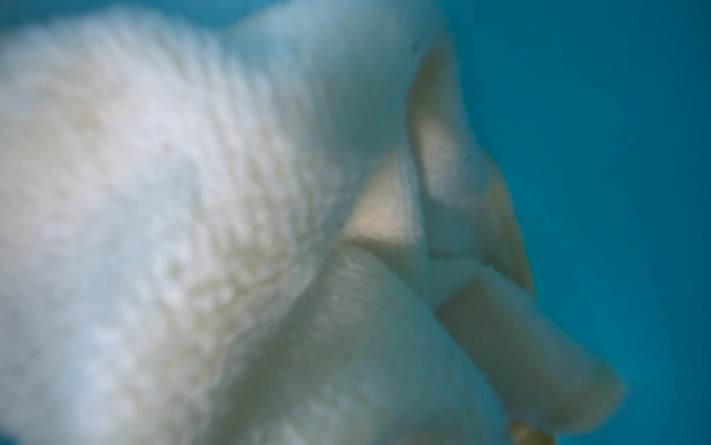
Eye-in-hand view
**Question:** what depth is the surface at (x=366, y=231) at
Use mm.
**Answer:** Close to 72 millimeters.

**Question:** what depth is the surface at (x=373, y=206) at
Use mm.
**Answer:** Close to 72 millimeters.

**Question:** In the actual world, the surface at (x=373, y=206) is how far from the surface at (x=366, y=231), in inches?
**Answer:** It's about 0.3 inches.

